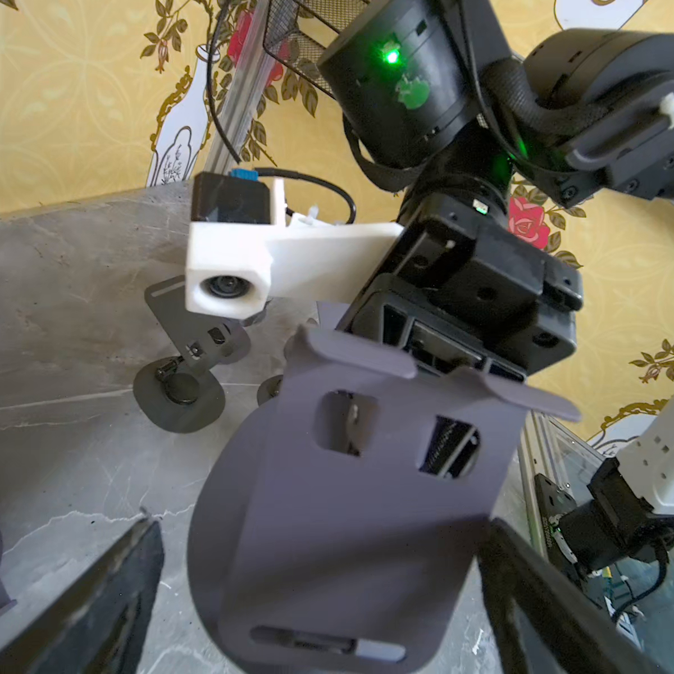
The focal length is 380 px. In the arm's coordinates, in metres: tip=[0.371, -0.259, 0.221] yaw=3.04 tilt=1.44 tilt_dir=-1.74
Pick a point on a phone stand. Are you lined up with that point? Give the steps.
Phone stand: pixel (330, 524)
Where the gripper would land if lowered vertically: (313, 540)
Error right in the image ≈ -0.002 m
Error up in the image ≈ -0.003 m
Image right, in the arm's axes = (cos(yaw), sin(yaw)) = (cos(3.04), sin(3.04)) = (-0.995, 0.101)
Image up, in the arm's axes = (-sin(yaw), cos(yaw)) = (-0.101, -0.995)
Move = error right × image right + error up × image up = -0.002 × (-0.995, 0.101) + (-0.003) × (-0.101, -0.995) = (0.002, 0.003) m
Goal = tip + move = (0.371, -0.259) + (0.002, 0.003) = (0.373, -0.256) m
Distance to move = √(0.002² + 0.003²) = 0.004 m
Lined up (within 0.02 m)? 0.004 < 0.02, so yes
